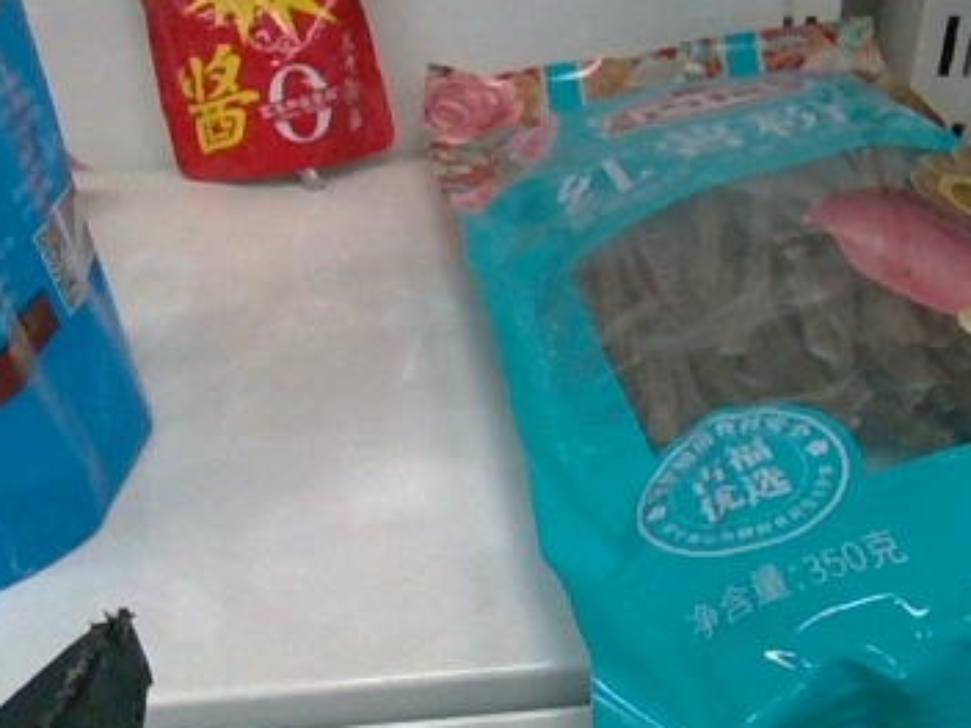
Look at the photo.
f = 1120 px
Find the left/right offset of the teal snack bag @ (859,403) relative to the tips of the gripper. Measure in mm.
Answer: 66 to the right
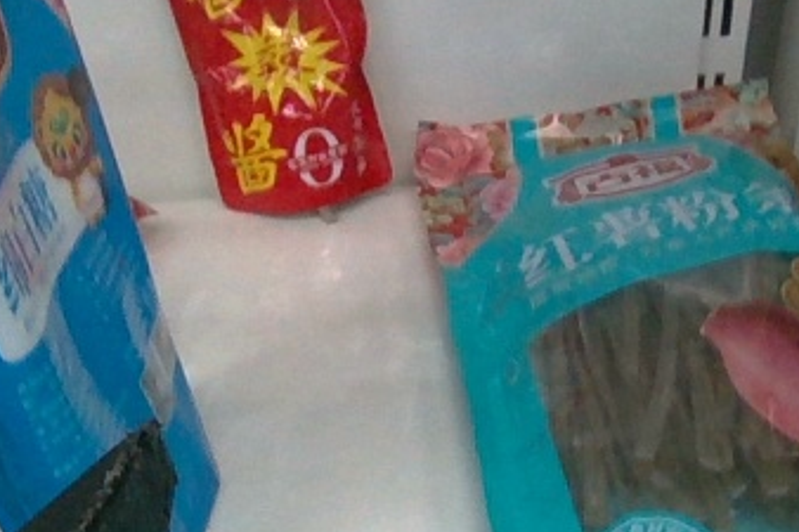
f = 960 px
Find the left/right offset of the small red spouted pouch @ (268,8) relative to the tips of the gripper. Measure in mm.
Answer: 108 to the left
